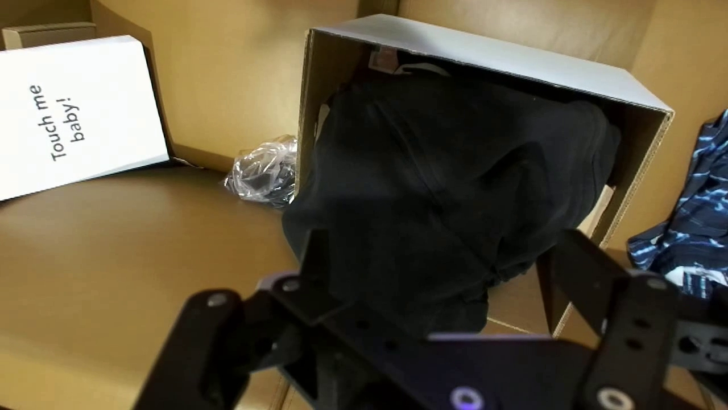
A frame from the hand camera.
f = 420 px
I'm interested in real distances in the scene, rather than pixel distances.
Q: So how far is the spot at <508, 132> from the spot at <438, 123>? A rough figure will do.
A: 7 cm.
Q: So how far is the spot at <697, 272> from the spot at <75, 235>? A rough figure will do.
A: 104 cm.
Q: So how far is the spot at <326, 264> from the spot at <145, 115>? A rough figure will do.
A: 78 cm.
Q: What's the z-distance of the spot at <508, 132> from the camera? A rough figure will do.
A: 41 cm.
Q: what depth is the spot at <326, 264> at
A rough figure will do.
A: 13 cm.
